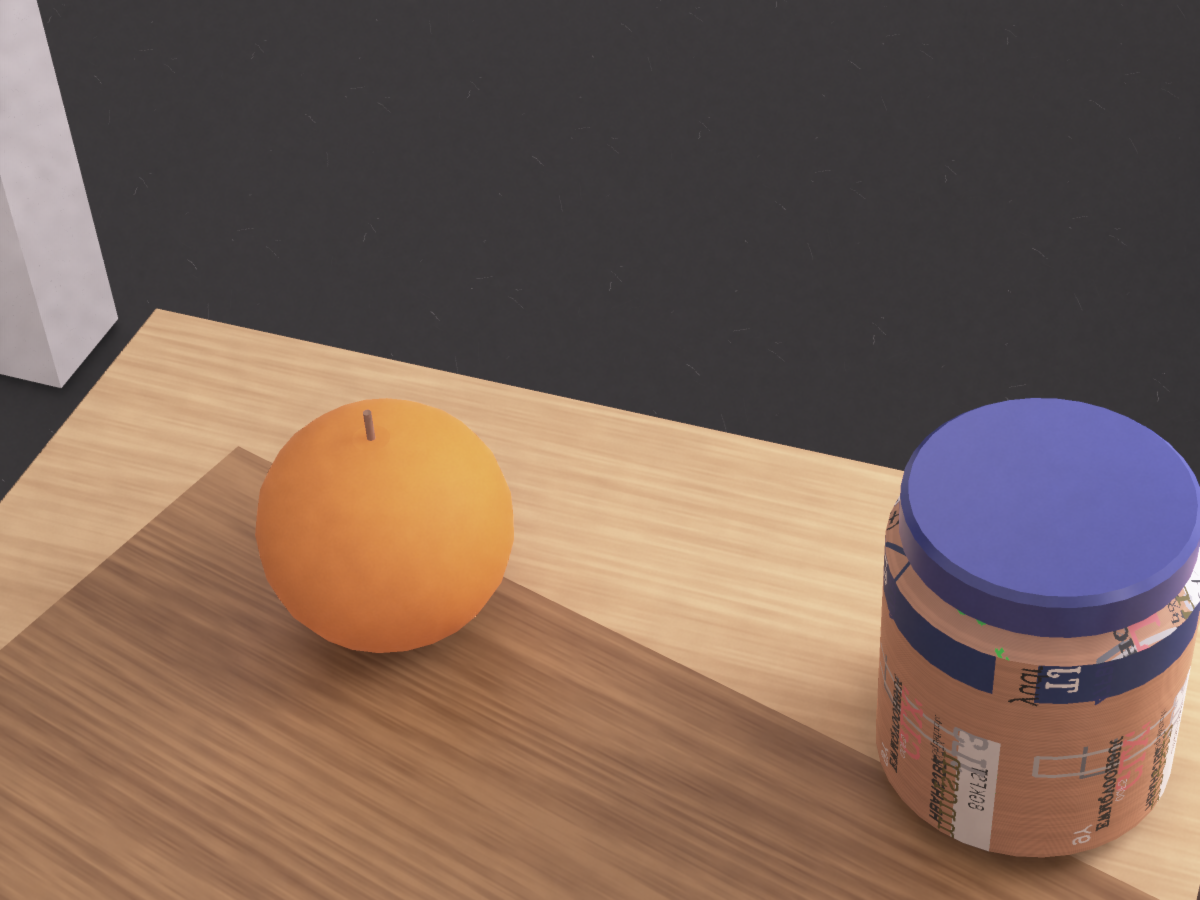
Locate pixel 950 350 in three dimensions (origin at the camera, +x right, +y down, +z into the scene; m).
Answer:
(0.334, -0.095, 2.148)

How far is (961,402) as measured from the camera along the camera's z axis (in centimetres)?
209.4

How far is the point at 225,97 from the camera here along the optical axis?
8.295 ft

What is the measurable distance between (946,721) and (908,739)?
2.3 centimetres

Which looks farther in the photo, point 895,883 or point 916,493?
point 895,883

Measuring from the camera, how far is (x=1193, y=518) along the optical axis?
0.58 metres

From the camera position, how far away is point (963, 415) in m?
0.61

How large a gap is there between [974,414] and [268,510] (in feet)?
0.69

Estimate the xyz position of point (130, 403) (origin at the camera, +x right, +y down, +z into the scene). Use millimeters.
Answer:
(-165, -16, 793)

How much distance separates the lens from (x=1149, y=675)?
0.58m

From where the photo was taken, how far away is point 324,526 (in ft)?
2.15

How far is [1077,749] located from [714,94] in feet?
6.39

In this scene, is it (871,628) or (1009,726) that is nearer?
(1009,726)

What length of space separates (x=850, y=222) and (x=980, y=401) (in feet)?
0.97

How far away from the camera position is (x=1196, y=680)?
0.68 metres

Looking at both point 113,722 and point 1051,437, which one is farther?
point 113,722

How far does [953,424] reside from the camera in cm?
60.8

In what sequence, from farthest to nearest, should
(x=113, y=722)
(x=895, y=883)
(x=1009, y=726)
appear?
(x=113, y=722) > (x=895, y=883) > (x=1009, y=726)

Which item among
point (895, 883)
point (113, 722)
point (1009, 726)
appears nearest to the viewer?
point (1009, 726)

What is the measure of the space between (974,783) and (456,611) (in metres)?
0.16

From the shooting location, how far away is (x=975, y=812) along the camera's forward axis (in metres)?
0.62

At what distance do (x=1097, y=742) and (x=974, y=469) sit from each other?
3.09 inches

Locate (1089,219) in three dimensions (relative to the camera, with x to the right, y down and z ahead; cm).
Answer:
(49.7, -23.4, 228.5)
